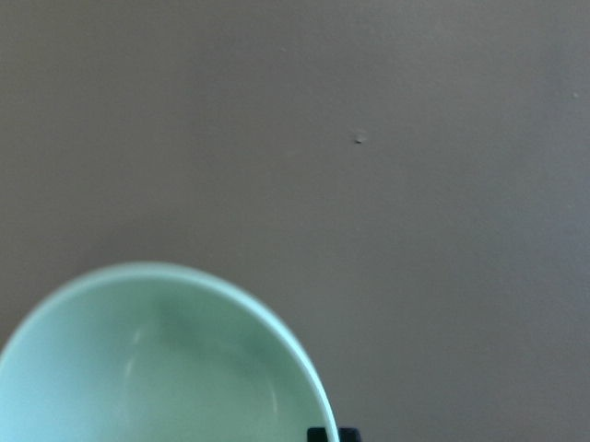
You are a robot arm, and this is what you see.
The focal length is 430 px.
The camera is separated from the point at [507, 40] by 18.8 cm.
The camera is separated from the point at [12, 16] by 23.0 cm.
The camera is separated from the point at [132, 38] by 21.6 cm.
